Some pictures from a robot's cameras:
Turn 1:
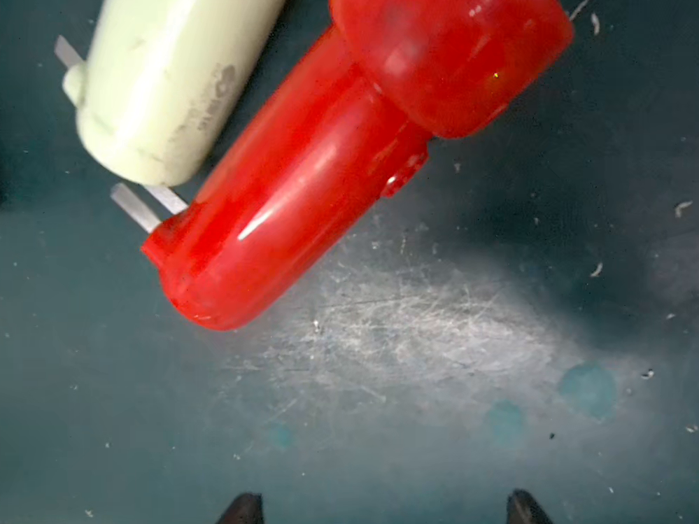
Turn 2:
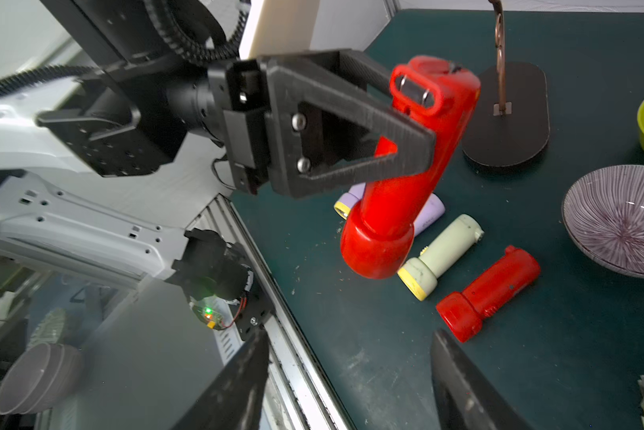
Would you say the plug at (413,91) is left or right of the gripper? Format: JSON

{"value": "right"}

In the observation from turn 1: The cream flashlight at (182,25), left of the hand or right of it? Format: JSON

{"value": "left"}

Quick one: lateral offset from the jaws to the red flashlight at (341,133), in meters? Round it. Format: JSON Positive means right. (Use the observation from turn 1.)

{"right_m": -0.01}

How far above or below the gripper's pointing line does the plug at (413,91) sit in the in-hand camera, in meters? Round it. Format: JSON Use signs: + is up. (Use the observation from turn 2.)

{"up_m": 0.07}

